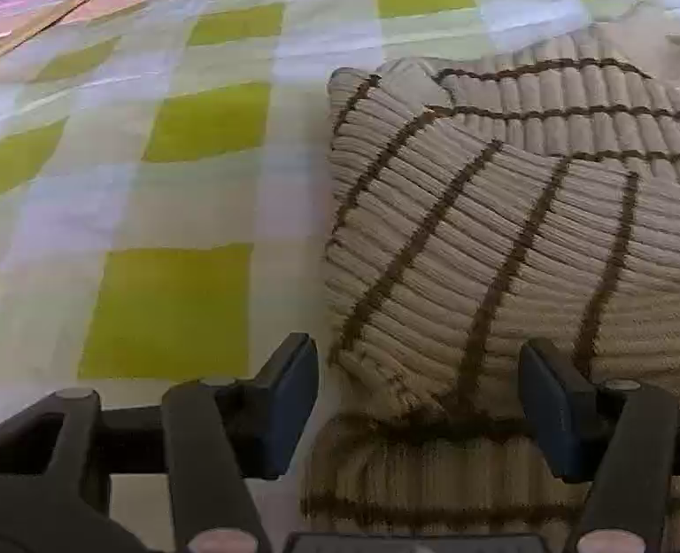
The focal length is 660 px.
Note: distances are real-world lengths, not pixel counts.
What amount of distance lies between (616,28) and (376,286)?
0.193 m

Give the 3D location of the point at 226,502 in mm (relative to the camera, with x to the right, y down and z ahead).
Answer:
(-13, 26, 73)

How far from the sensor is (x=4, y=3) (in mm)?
556

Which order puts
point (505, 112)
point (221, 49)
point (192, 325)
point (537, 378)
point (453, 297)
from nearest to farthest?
point (537, 378) < point (453, 297) < point (192, 325) < point (505, 112) < point (221, 49)

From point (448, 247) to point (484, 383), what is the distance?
45 millimetres

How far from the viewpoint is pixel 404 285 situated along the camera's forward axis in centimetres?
18.2

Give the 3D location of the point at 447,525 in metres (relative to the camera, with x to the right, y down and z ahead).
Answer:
(0.024, 0.060, 0.150)

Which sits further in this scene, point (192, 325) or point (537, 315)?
point (192, 325)

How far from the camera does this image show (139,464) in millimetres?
97

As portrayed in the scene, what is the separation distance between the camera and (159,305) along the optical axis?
8.52 inches

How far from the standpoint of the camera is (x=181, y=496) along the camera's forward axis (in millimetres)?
73

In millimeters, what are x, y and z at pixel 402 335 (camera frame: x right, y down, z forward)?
(16, 15, 172)

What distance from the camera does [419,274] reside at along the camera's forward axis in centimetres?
18.4

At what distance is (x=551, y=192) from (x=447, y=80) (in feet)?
0.303

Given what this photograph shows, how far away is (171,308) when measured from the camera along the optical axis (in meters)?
0.215

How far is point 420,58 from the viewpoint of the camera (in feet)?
0.924

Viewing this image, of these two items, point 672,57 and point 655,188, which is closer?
point 655,188

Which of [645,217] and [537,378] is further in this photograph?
[645,217]

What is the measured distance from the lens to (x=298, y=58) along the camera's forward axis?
0.325 metres

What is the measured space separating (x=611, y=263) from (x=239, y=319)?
4.50 inches

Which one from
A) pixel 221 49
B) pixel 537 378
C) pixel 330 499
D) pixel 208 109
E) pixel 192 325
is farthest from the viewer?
pixel 221 49

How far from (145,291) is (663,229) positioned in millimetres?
170

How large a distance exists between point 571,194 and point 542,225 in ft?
0.056
